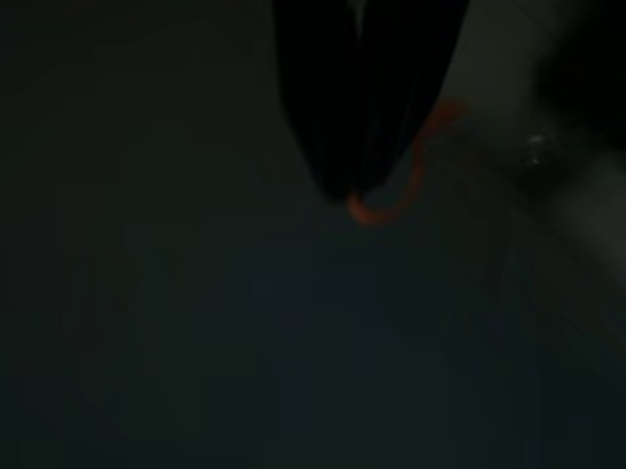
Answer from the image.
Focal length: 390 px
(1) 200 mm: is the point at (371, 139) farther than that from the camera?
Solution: No
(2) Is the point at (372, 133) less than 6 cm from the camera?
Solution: No
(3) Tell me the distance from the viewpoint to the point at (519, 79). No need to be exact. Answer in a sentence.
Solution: The range from the camera to the point at (519, 79) is 83 cm.
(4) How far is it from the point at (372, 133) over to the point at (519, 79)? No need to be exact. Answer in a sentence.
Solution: The distance separating the point at (372, 133) and the point at (519, 79) is roughly 92 cm.
